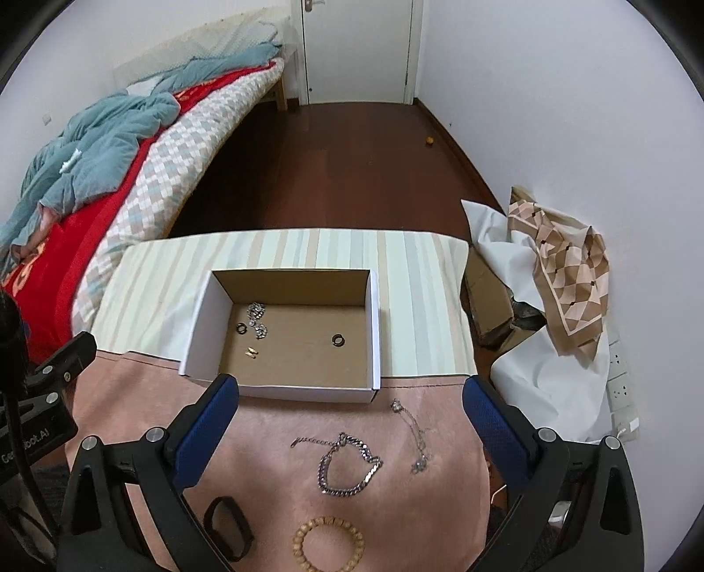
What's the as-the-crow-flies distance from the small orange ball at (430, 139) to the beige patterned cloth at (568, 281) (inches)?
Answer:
50.1 inches.
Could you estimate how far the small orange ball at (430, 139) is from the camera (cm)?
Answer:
140.2 centimeters.
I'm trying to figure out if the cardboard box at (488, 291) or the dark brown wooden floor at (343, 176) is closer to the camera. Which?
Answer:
The cardboard box.
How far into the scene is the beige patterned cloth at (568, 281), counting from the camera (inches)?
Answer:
21.1 inches.
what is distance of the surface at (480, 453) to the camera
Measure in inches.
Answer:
9.4 inches.
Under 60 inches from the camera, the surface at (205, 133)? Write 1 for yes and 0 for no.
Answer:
1
